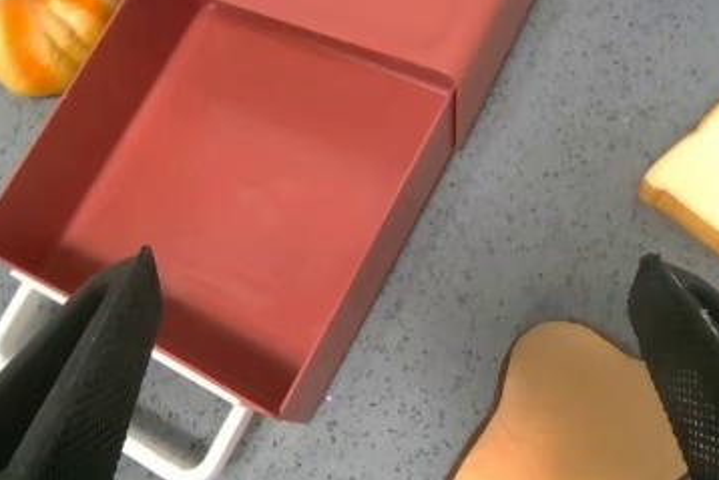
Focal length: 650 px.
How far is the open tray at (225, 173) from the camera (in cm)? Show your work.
Actual size ~ 20.5 cm
Edge pixels: (88, 58), (411, 234)
Apparent size = sqrt((411 - 88)**2 + (234 - 58)**2) = 368 px
Depth = focal length * actual size / apparent size = 650 * 20.5 / 368 = 36.2 cm
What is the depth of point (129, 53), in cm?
38.2
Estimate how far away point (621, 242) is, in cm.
34.6
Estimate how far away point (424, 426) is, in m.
0.34
